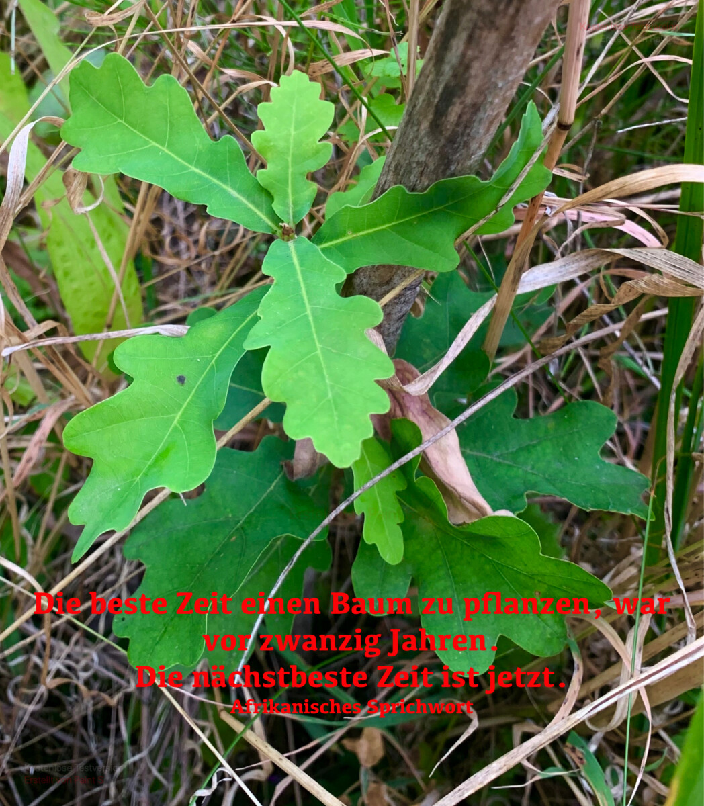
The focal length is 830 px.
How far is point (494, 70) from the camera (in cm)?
24.9
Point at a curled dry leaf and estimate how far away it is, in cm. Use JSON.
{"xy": [439, 451], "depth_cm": 32.1}
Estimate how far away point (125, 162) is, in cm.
28.7
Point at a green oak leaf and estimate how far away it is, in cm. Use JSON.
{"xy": [156, 420], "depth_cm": 28.1}
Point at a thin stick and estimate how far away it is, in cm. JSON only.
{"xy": [418, 451], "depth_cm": 30.7}
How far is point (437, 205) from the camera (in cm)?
28.0
